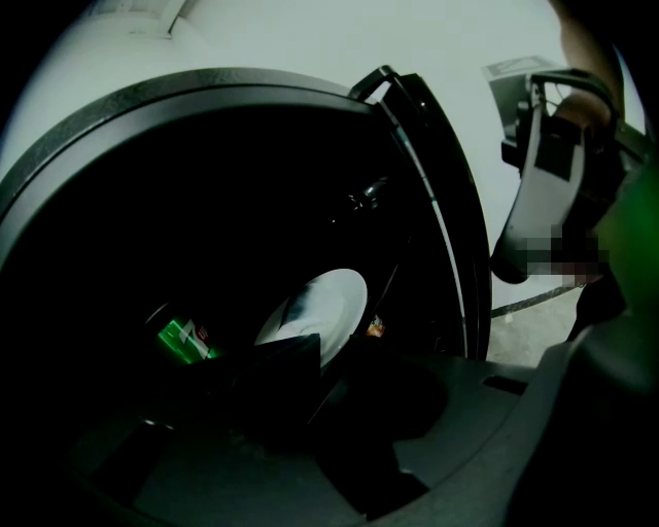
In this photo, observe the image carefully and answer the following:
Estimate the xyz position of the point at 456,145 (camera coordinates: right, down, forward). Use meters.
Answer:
(0.143, -0.133, 0.124)

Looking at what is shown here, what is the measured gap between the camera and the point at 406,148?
0.473ft

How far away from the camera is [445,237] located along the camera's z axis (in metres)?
0.200

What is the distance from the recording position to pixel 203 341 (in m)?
0.118

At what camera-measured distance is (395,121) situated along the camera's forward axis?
0.465 feet

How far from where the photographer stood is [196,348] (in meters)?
0.108

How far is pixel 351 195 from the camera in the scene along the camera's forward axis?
16.3cm

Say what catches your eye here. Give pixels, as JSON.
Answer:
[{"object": "round white plate", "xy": [333, 292]}]

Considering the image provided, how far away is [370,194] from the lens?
164mm

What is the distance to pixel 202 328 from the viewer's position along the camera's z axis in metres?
0.125
